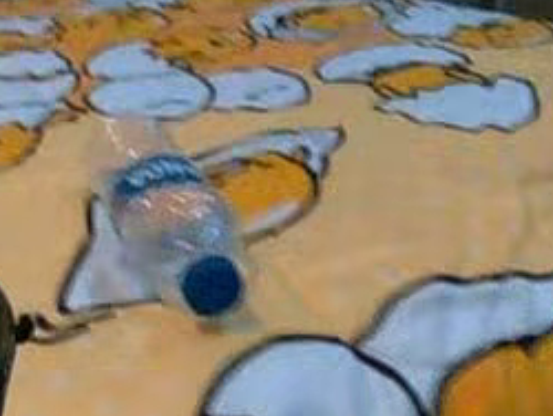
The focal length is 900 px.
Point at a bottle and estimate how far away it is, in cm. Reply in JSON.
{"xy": [175, 224], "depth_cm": 46.2}
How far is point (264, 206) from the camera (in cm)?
55.3
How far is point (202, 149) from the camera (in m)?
0.649
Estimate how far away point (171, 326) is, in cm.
43.7
